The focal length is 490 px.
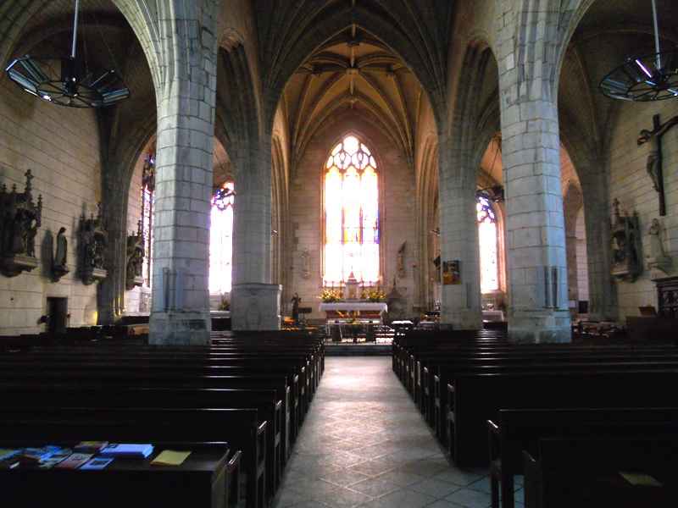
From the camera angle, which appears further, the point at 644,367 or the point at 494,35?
the point at 494,35

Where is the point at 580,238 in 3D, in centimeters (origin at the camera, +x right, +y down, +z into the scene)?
(1336, -87, 2688)

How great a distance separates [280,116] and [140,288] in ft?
35.4

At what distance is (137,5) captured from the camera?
1048 centimetres

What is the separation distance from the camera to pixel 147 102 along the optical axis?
19.1 meters

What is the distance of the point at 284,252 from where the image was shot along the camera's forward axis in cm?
2766

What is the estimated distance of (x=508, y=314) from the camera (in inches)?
414

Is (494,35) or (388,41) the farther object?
(388,41)

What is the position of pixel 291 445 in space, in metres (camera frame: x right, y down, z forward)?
(-0.52, 2.11, 5.33)

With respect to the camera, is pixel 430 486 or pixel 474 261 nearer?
pixel 430 486

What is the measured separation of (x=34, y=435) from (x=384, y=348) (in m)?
13.8

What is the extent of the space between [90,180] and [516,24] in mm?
15028

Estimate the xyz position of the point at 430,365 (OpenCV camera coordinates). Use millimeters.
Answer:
(1135, 1388, 6043)

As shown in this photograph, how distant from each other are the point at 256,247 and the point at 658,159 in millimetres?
13342

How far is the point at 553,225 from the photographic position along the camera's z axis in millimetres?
10266

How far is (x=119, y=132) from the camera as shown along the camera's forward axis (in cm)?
1883

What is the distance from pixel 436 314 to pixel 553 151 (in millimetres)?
12400

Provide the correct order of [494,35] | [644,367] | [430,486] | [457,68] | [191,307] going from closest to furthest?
[430,486]
[644,367]
[191,307]
[494,35]
[457,68]

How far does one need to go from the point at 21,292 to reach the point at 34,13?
7298mm

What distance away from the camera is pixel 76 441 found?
253 cm

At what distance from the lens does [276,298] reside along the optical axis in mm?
16562

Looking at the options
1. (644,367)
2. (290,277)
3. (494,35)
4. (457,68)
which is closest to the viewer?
(644,367)

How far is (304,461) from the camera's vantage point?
15.7 ft
